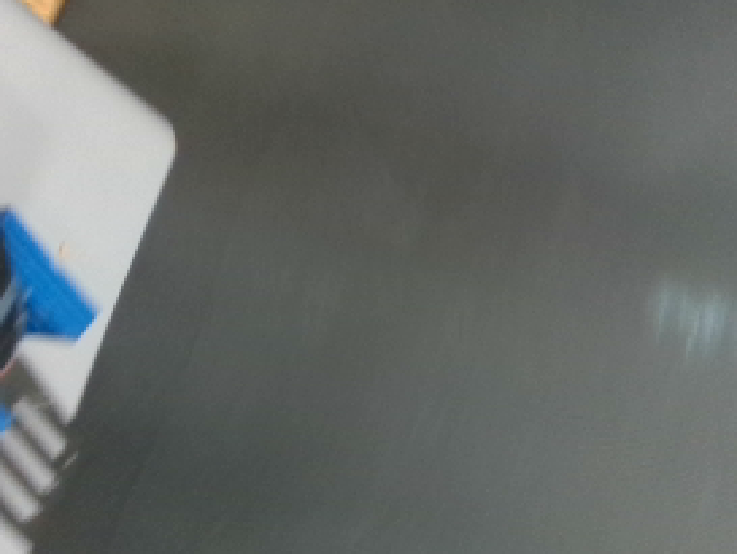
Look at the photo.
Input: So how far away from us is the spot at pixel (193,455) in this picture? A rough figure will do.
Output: Approx. 0.46 meters.
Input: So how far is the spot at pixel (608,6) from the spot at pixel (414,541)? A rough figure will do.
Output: Approx. 0.30 meters.
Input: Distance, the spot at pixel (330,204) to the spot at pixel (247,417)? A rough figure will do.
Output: Approx. 0.13 meters.
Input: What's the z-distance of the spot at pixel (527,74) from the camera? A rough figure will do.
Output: Approx. 0.46 meters.
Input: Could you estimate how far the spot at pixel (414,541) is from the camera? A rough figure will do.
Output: Approx. 0.41 meters.
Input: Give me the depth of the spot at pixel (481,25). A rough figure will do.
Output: Approx. 0.48 meters.
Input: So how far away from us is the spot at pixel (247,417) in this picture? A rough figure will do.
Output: Approx. 0.46 meters.
